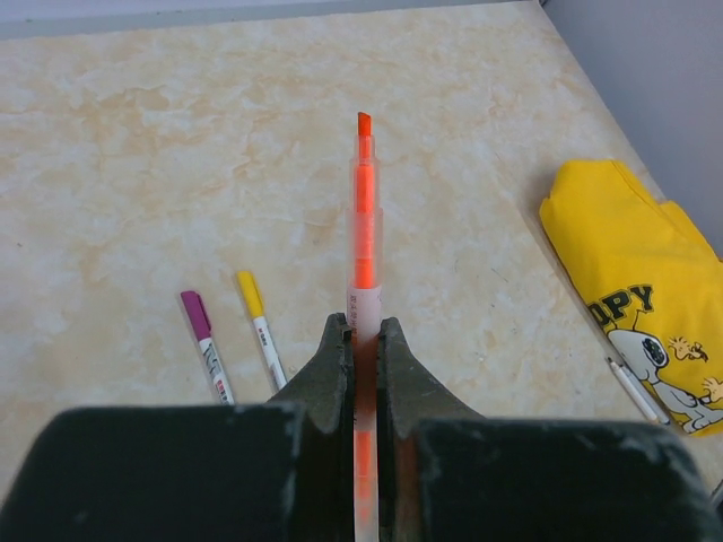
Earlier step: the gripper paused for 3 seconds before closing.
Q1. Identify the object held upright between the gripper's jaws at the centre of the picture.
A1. An orange marker-like stick

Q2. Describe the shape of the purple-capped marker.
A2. It is a long, thin, straight cylinder.

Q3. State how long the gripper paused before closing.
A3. The gripper paused for 3 seconds before closing.

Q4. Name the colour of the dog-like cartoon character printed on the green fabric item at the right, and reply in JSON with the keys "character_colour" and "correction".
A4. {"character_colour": "white", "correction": "The fabric item at the right is yellow, not green."}

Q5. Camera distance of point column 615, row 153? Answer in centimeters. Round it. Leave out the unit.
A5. 65

